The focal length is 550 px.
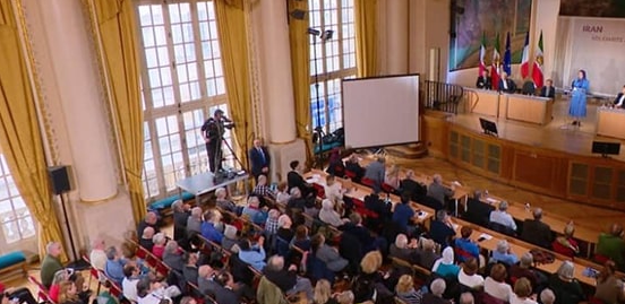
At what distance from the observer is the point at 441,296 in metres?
5.56

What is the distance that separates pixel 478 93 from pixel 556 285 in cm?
819

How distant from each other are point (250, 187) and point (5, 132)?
4.30 metres

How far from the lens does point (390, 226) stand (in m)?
7.20

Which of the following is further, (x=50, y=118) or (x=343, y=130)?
(x=343, y=130)

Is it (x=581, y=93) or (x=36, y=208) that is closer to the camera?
(x=36, y=208)

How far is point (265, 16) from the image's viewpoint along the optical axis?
32.9 ft

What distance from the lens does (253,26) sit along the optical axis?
399 inches

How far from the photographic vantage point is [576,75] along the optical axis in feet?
48.9

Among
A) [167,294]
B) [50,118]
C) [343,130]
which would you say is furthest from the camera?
[343,130]

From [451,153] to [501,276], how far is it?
6.80 meters

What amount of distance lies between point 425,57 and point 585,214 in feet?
18.0

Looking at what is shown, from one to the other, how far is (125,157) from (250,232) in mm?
2491

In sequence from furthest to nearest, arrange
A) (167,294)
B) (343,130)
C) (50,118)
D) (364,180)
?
(343,130) → (364,180) → (50,118) → (167,294)

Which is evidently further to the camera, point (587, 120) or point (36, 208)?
point (587, 120)

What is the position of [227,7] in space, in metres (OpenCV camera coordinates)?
(-1.47, -2.52, 9.78)

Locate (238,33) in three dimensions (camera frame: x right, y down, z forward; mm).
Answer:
(-1317, -2128, 10044)

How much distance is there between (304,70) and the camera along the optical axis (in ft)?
36.7

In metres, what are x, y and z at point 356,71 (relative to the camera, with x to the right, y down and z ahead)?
(1.01, -1.85, 12.69)

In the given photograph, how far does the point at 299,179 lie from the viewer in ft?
29.8

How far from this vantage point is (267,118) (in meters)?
10.7

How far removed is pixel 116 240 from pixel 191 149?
7.35ft

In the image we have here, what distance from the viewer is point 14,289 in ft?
23.7
